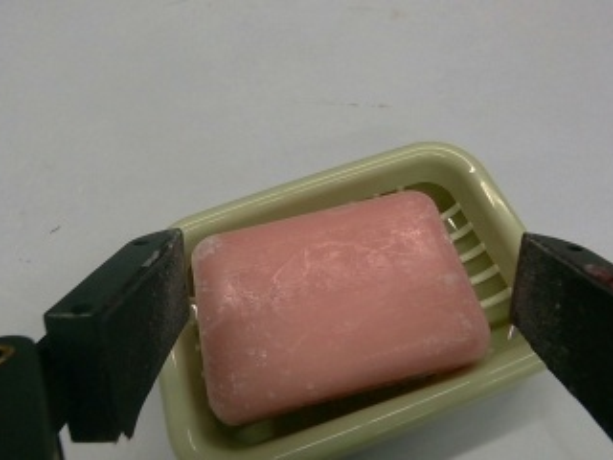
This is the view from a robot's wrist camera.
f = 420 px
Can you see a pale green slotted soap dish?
Yes.

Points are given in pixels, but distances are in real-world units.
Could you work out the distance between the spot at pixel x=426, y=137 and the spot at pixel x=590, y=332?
Roughly 13.5 cm.

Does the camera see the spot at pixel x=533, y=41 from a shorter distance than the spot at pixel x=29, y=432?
No.

